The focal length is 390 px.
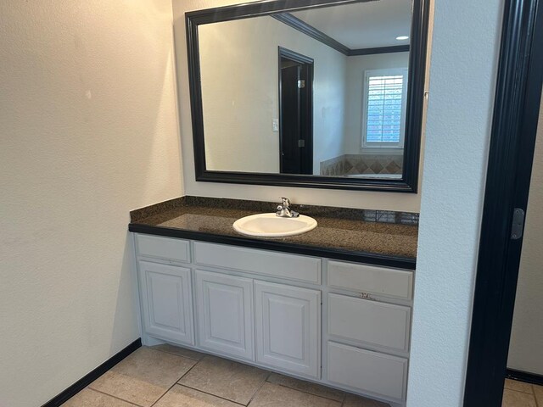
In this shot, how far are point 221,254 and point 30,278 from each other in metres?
0.85

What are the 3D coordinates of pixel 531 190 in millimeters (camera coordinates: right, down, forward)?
(1229, -62, 1853)

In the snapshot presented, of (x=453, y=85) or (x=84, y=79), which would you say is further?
(x=84, y=79)

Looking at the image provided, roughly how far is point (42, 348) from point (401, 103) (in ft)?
6.77

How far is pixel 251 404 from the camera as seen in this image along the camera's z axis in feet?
6.22

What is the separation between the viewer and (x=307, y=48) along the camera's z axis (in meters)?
2.15

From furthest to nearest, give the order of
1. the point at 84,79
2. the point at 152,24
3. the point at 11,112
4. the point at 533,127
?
the point at 152,24, the point at 84,79, the point at 11,112, the point at 533,127

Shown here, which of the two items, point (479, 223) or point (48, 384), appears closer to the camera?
point (479, 223)

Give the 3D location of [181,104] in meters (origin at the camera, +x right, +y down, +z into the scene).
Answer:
(-0.57, -0.63, 2.50)

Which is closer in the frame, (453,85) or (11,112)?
(453,85)

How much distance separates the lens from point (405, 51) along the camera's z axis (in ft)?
6.20

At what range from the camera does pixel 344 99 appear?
2094mm

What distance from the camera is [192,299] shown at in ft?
7.06

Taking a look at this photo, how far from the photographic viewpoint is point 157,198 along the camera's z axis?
2.42 metres

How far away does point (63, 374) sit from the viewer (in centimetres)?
191

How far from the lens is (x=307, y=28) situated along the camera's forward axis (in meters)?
2.12

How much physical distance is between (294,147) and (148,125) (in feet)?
2.83

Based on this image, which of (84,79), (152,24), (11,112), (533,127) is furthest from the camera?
(152,24)

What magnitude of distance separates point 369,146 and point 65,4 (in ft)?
5.19

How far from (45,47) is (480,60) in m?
1.70

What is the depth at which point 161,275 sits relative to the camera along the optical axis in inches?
87.0

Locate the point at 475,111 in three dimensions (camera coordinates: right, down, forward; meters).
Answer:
(0.44, -0.20, 0.84)

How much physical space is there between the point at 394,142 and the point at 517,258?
3.91ft
